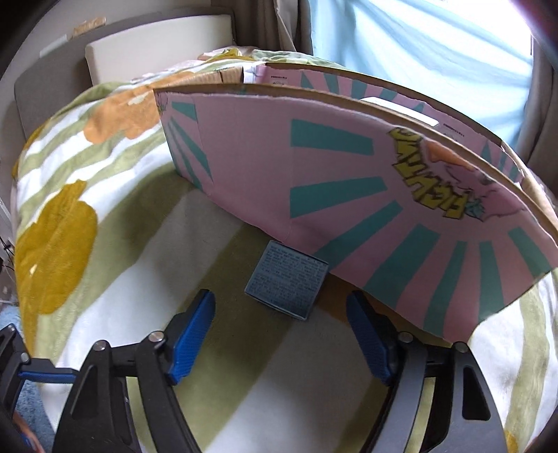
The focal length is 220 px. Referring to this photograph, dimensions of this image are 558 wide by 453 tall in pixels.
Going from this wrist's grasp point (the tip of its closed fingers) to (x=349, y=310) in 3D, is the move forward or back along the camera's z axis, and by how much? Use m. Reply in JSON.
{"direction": "back", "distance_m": 0.024}

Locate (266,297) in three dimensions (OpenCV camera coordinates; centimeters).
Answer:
(-0.7, 3.2, 11.1)

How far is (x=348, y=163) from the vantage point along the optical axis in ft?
0.277

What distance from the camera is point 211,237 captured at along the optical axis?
0.541ft

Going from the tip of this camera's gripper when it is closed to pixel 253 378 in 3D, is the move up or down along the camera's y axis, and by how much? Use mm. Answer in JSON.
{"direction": "down", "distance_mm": 47}

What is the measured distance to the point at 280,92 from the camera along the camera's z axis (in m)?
0.080

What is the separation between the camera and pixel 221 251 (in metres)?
0.158

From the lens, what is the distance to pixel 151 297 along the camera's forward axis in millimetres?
135

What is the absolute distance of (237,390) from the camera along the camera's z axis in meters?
0.101

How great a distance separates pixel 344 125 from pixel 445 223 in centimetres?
5.8

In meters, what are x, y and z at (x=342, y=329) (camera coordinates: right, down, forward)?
(0.041, 0.058, 0.123)

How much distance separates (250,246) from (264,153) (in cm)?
7.3

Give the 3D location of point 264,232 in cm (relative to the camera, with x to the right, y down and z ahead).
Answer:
(-1.1, -0.4, 16.7)

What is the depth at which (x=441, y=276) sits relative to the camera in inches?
3.31

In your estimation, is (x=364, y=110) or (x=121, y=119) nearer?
(x=364, y=110)

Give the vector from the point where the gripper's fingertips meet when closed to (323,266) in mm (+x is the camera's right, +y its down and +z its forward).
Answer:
(23, -21, -14)

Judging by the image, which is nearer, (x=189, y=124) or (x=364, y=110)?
(x=364, y=110)

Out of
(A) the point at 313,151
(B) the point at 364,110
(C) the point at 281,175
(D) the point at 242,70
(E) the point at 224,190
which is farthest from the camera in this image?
(D) the point at 242,70

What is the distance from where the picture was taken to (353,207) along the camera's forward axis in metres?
0.098

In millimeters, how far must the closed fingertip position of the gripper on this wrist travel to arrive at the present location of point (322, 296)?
30

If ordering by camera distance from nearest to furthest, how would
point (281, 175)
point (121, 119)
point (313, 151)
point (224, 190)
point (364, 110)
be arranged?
point (364, 110) < point (313, 151) < point (281, 175) < point (224, 190) < point (121, 119)

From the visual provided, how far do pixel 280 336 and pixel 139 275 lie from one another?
0.392 ft

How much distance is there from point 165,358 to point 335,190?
0.104 meters

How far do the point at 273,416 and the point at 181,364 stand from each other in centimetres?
6.9

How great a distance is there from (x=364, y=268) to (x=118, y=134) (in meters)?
0.464

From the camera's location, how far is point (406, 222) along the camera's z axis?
3.27 inches

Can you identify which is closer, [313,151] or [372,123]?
[372,123]
